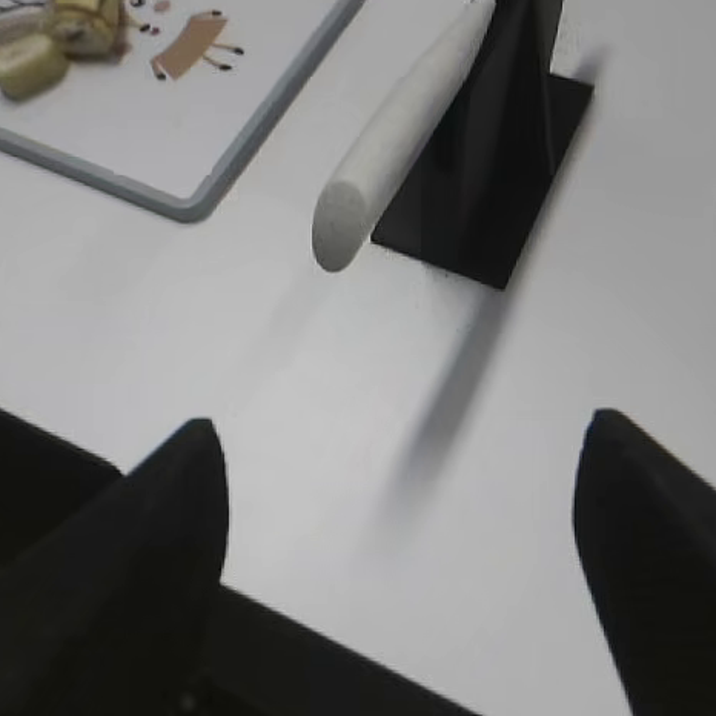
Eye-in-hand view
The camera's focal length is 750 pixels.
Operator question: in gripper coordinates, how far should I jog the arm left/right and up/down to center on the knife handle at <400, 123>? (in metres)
0.002 to the right, 0.027 up
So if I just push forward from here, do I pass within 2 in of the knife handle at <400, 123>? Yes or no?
yes
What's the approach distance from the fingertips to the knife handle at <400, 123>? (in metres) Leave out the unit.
0.163
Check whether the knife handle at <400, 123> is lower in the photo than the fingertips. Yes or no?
no
